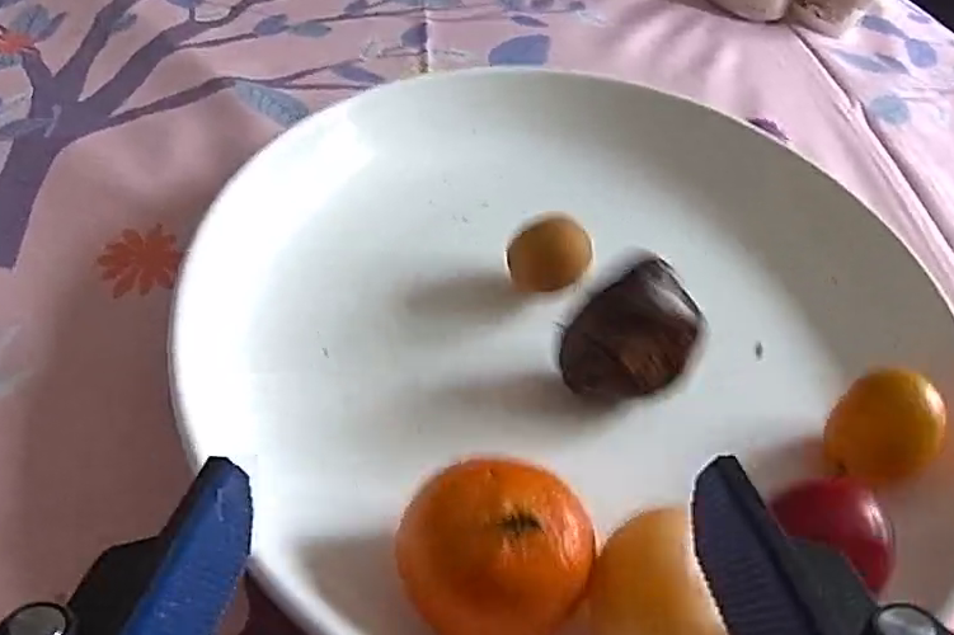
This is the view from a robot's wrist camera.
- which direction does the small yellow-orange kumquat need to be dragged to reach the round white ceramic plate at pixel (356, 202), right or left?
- left
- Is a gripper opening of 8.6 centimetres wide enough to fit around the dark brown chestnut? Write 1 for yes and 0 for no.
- 1
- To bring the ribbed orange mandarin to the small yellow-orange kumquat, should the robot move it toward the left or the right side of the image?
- right
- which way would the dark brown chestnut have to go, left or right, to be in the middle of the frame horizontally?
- left
